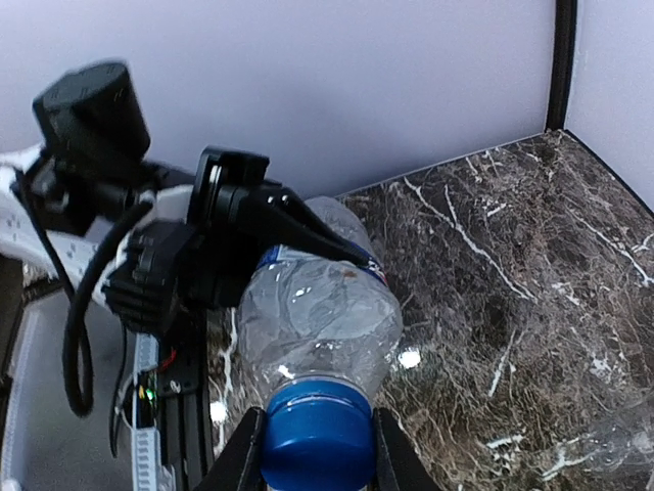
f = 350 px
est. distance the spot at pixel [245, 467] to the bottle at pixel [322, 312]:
2.7 in.
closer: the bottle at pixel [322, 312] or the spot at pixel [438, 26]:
The bottle at pixel [322, 312].
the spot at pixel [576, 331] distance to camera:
12.8 in.
